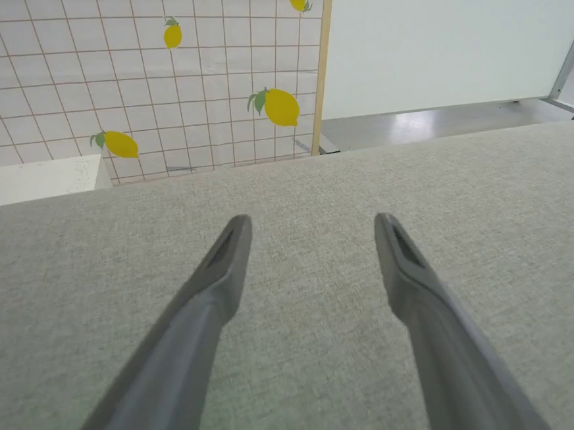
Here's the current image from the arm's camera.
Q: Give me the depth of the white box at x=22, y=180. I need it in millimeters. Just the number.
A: 577
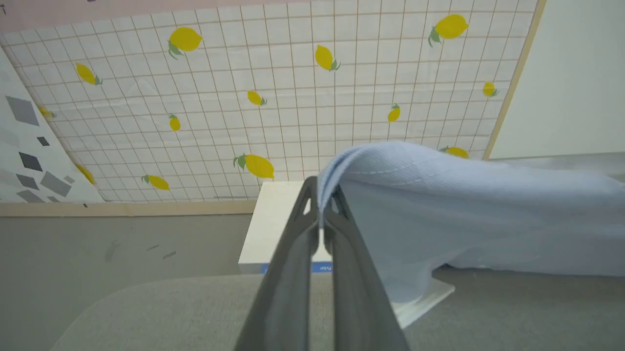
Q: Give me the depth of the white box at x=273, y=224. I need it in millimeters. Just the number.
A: 630
